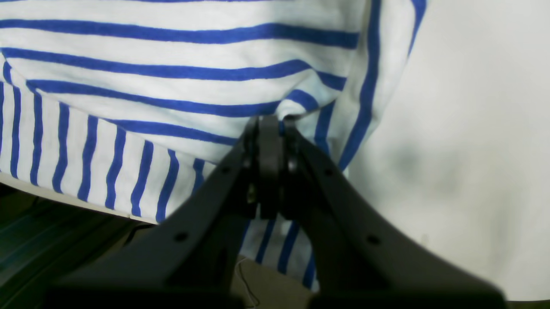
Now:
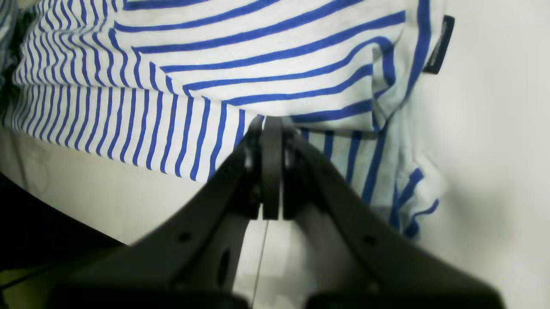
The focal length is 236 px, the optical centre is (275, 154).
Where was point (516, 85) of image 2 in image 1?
out of view
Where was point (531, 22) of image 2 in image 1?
out of view
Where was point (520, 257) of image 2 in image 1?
[384, 135]
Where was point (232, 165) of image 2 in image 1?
on the gripper
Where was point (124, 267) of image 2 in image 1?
on the gripper
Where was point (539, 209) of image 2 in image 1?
[404, 89]
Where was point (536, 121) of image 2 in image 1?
out of view
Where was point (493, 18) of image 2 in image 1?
out of view
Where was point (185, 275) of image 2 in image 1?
on the gripper
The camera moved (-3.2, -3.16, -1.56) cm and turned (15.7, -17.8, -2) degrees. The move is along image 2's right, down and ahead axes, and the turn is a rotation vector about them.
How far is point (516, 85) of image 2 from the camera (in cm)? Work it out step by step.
In image 1: out of view, so can't triangulate
Depth: about 13.1 cm
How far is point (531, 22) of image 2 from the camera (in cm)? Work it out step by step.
In image 1: out of view, so can't triangulate
Depth: about 12.6 cm
